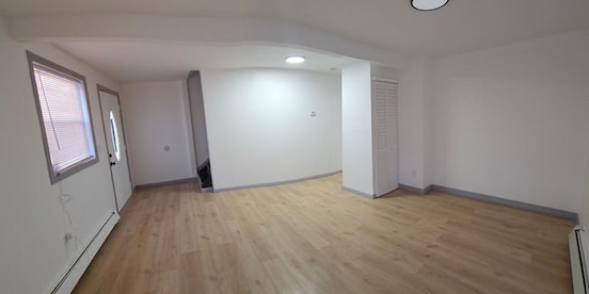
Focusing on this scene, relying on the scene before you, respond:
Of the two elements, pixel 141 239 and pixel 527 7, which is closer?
pixel 527 7

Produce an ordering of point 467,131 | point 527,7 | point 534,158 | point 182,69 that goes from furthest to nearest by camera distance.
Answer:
point 182,69, point 467,131, point 534,158, point 527,7

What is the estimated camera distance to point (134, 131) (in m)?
5.29

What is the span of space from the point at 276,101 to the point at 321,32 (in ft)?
7.58

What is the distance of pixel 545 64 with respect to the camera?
268 cm

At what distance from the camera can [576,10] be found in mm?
1948

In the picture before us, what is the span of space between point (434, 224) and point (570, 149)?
1862mm

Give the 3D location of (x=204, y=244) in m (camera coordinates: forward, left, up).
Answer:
(2.76, 1.02, -1.12)

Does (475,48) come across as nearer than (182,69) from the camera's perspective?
Yes

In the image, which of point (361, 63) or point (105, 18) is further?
point (361, 63)

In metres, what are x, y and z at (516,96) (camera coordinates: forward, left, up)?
(2.94, -3.01, 0.68)

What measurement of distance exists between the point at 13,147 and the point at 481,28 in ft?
14.0

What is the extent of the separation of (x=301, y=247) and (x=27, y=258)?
2.12 metres

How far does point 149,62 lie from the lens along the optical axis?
11.5 feet

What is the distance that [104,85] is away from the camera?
13.4 ft

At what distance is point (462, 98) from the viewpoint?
347 centimetres

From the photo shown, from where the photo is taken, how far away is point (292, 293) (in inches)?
74.0

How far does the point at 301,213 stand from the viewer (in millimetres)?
3393

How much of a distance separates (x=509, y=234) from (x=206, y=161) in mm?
5234

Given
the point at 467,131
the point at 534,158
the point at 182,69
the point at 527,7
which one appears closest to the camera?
the point at 527,7

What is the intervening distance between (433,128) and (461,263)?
248 centimetres

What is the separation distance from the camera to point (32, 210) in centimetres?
191

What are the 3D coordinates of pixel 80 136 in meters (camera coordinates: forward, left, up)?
(3.08, 2.63, 0.13)
